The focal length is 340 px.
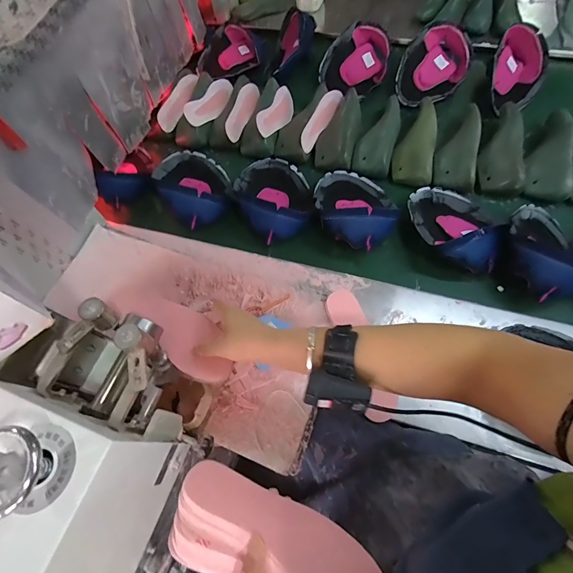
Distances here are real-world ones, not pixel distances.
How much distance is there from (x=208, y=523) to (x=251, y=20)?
4.475 feet

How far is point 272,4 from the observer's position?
3.621 ft

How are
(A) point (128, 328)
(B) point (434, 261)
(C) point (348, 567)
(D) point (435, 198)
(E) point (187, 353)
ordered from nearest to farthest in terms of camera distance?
(C) point (348, 567), (A) point (128, 328), (E) point (187, 353), (B) point (434, 261), (D) point (435, 198)

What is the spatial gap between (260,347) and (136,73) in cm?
71.7

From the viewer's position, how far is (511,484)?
0.423m

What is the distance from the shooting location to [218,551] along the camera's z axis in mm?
348

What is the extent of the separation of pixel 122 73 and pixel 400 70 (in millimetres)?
694

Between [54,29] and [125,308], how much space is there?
1.602 ft

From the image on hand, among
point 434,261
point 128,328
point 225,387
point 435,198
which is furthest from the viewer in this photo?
point 435,198

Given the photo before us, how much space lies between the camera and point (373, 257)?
715 millimetres

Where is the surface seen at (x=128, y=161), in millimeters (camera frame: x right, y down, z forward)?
(-402, -318, 879)

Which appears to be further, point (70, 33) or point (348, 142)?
point (348, 142)

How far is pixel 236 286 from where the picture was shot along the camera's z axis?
2.198 feet

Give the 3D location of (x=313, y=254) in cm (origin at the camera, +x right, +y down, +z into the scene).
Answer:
(5.6, -6.8, 72.5)

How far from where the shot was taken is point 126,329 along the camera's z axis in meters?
0.395

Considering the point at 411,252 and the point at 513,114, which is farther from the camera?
the point at 513,114

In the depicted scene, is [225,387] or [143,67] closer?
[225,387]

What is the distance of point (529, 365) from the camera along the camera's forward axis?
1.017 ft

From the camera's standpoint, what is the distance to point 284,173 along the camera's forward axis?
2.715 feet

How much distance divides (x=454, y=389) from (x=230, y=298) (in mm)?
429

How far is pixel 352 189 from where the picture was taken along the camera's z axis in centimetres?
79.7

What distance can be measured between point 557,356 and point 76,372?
58.7cm

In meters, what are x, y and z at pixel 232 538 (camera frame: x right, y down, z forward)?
(-0.055, 0.254, 0.347)
